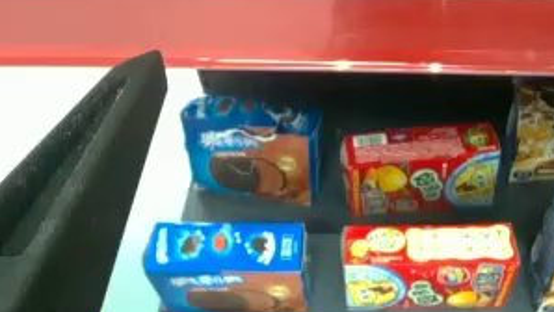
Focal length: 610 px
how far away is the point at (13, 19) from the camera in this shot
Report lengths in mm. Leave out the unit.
291
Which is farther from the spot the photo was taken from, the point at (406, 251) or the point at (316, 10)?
point at (406, 251)
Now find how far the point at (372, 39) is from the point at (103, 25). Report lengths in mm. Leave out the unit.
123
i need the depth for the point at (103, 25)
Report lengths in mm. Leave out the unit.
286
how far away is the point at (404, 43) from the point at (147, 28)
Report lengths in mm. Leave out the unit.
116
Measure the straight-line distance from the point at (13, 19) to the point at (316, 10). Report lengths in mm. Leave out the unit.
139
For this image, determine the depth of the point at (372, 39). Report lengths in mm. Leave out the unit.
269
